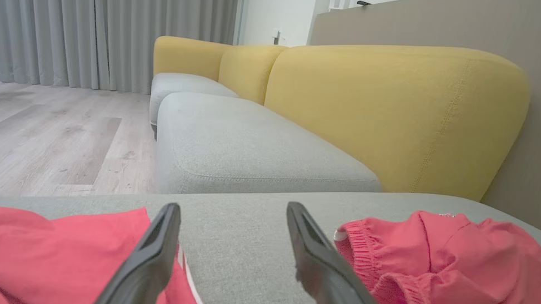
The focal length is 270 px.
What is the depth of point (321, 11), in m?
1.65
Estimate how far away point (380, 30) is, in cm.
118.1
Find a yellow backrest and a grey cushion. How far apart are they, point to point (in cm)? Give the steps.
Yellow backrest: pixel (417, 109), depth: about 67.2 cm
Grey cushion: pixel (235, 148), depth: about 66.4 cm
Offset across the image: about 47.2 cm
Depth offset = 67.2 - 66.4 = 0.8 cm
Total distance = sqrt(offset across the image^2 + depth offset^2) = sqrt(47.2^2 + 0.8^2) = 47.2 cm
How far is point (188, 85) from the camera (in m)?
1.81
